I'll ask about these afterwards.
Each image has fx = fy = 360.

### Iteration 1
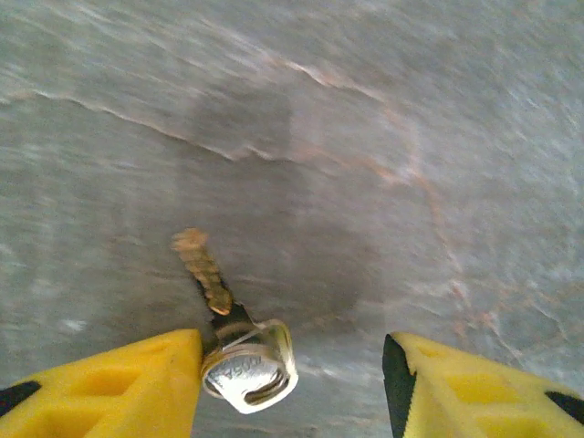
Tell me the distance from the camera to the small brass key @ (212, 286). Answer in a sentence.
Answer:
The small brass key @ (212, 286) sits about 9.2cm away.

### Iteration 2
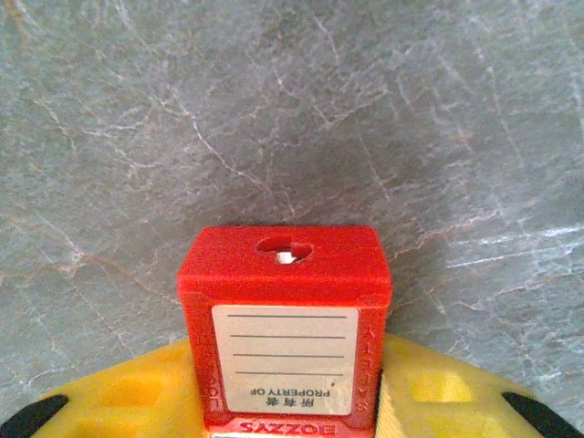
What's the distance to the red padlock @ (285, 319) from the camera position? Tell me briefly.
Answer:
Estimated at 6.5cm.

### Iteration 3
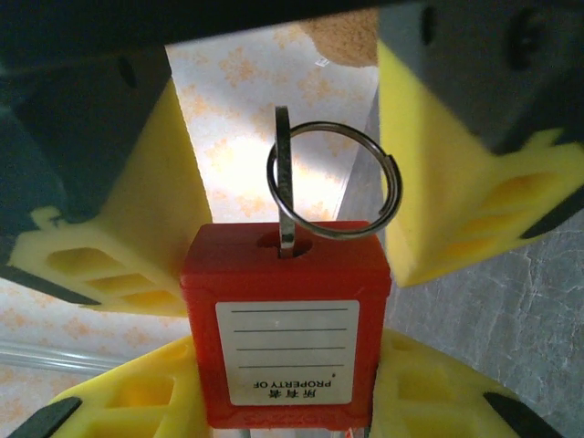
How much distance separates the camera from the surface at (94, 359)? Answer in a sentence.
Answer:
It's about 77.2cm away.
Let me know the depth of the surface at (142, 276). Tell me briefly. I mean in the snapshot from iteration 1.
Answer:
Close to 8.8cm.

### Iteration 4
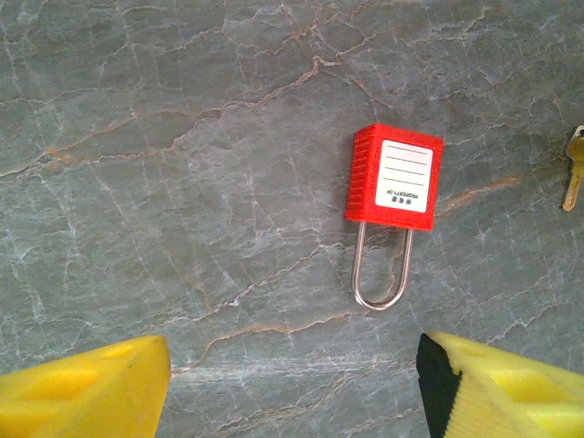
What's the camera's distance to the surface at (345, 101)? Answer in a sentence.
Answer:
It's roughly 17.9cm from the lens.
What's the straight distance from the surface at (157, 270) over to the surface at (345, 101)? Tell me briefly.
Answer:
Estimated: 12.0cm.

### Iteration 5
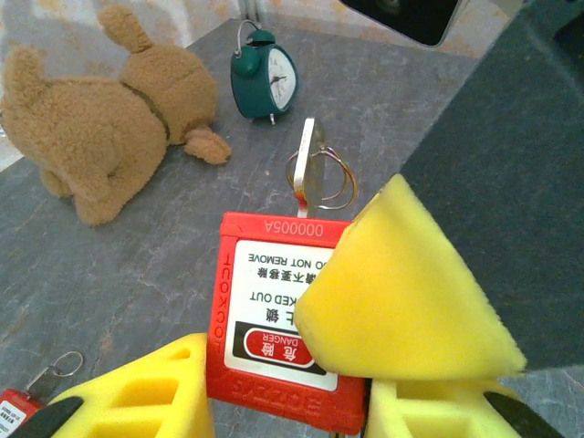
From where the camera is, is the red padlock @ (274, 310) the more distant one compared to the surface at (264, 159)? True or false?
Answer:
false
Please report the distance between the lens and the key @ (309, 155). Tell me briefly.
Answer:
Roughly 9.2cm from the viewpoint.
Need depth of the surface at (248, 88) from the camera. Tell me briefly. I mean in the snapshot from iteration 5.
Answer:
Looks like 42.8cm.
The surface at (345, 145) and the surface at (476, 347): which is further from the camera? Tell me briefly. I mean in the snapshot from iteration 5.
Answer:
Looks like the surface at (345, 145).
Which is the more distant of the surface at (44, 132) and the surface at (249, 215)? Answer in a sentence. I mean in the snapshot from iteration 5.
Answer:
The surface at (44, 132) lies farther out.
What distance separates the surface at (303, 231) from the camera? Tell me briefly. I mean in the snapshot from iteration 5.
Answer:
Roughly 8.5cm from the viewpoint.
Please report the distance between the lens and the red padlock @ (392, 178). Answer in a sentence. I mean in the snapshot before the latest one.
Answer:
It's about 16.4cm away.
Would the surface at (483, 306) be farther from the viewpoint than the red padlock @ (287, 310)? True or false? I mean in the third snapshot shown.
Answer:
true
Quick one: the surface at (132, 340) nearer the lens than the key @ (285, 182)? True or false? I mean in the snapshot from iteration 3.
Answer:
false
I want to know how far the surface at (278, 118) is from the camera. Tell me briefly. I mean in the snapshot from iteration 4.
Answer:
Somewhere near 17.0cm.
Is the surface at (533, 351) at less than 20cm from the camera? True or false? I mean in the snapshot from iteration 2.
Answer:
true
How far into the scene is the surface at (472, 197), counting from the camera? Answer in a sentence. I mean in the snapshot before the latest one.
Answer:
It's 20.0cm away.
